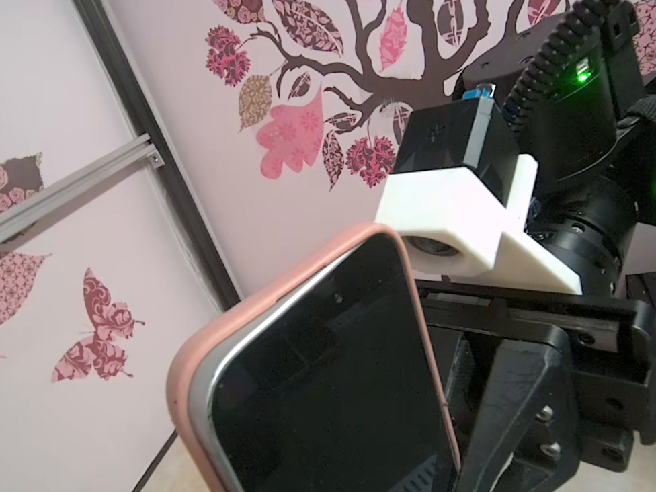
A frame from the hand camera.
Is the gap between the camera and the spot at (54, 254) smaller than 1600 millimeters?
Yes.
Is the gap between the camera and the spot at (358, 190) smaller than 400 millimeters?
No.
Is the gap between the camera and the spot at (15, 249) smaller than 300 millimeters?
No.
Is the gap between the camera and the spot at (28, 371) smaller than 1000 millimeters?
Yes.
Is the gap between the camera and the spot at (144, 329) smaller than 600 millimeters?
No.
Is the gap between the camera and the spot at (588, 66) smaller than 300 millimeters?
Yes.
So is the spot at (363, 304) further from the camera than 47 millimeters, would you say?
Yes.
